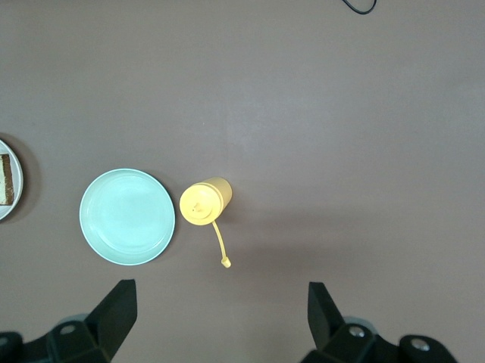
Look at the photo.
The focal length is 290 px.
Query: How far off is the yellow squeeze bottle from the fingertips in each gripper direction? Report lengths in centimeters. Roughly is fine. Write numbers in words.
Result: four centimetres to the left / zero centimetres up / twenty-seven centimetres forward
